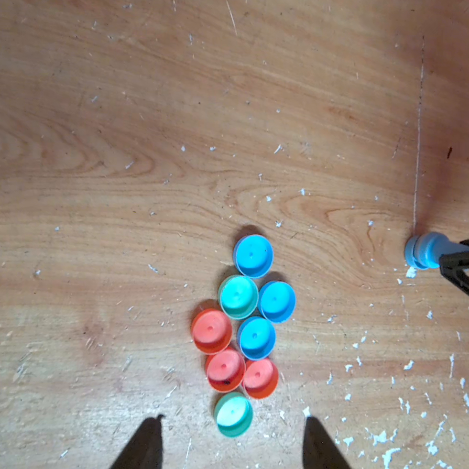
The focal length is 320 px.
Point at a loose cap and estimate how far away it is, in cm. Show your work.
Location: (257, 339)
Opposite edges: (256, 316), (256, 360)
Size in the image = 360 − 316 = 44 px
Actual size ≈ 2.9 cm
Distance = focal length × actual size / size in the image = 320 × 2.9 / 44 = 21.1 cm
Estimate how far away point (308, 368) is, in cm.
24.0
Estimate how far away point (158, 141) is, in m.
0.190
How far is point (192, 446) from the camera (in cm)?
21.3
